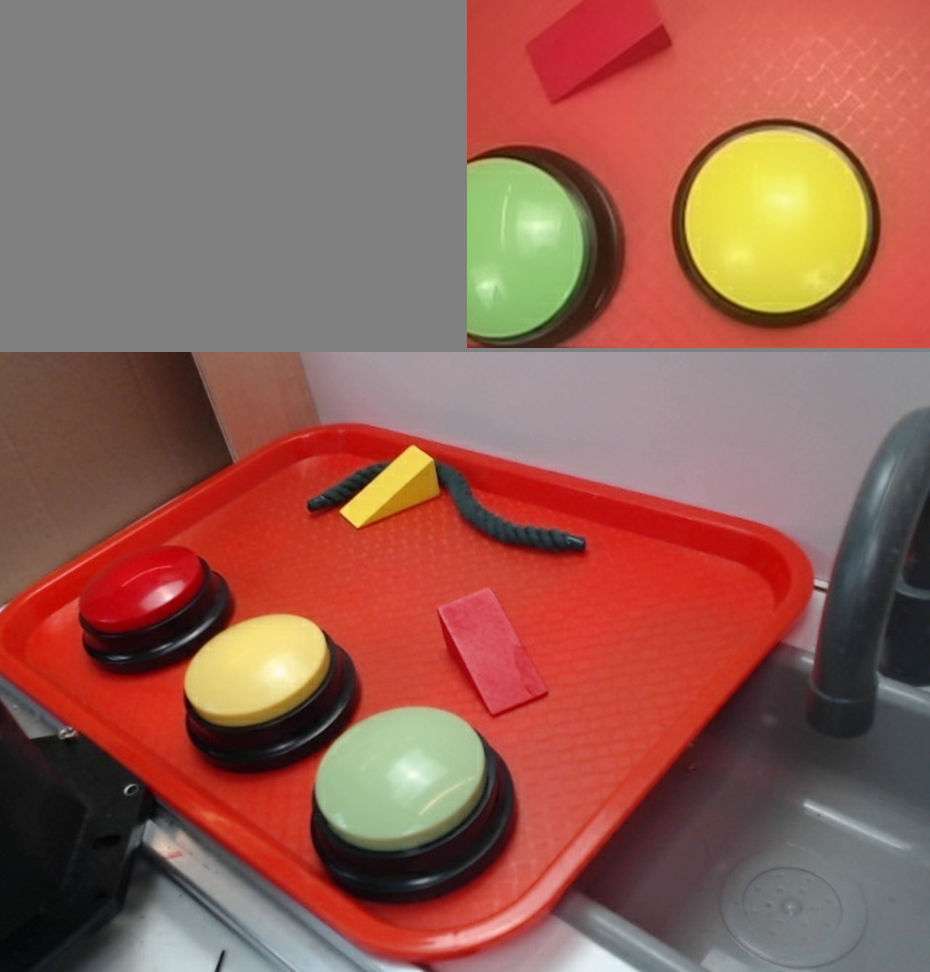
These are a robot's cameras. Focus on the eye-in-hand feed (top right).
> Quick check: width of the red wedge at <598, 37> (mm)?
34
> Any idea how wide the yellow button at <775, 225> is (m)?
0.081
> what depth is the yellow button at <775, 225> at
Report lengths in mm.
256
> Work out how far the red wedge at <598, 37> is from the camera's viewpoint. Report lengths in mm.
283
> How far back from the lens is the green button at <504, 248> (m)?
0.257
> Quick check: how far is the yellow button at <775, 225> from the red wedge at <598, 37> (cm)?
11.6
